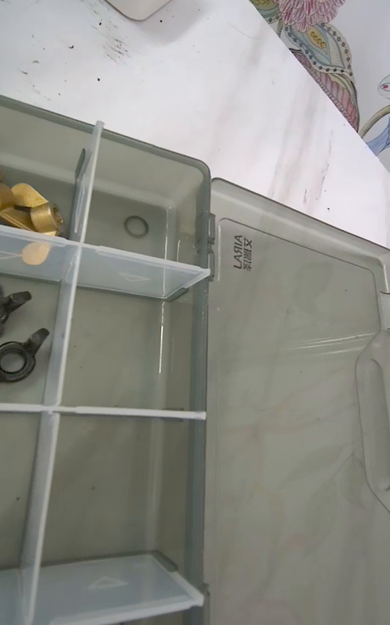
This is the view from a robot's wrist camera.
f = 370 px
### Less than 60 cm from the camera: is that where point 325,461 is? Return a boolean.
true

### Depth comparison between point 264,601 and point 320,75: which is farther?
point 320,75

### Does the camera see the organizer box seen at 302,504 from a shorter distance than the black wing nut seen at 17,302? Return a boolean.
false

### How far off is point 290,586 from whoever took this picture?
22.5 cm

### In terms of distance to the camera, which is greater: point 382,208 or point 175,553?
point 382,208

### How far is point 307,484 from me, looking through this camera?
25.0 cm

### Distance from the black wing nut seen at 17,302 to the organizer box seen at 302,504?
20.9 cm

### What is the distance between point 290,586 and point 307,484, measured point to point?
5.8 cm

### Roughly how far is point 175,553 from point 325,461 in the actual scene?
12.5 cm

